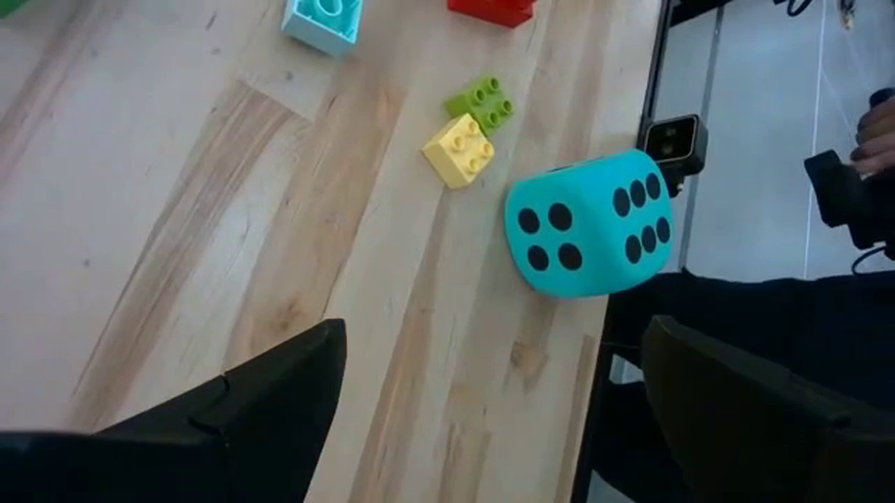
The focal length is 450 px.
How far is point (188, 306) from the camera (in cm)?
19.7
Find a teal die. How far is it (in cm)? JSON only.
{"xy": [588, 225], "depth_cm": 25.9}
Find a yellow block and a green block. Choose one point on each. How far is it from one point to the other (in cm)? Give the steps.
Yellow block: at (457, 150), depth ~ 26.4 cm
Green block: at (478, 101), depth ~ 27.5 cm
Difference across the image ~ 3.5 cm
Depth difference = 27.5 - 26.4 = 1.1 cm
Straight-line distance = sqrt(difference across the image**2 + depth difference**2) = sqrt(3.5**2 + 1.1**2) = 3.7 cm
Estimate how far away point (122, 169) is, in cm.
18.5
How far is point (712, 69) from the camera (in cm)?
253.2
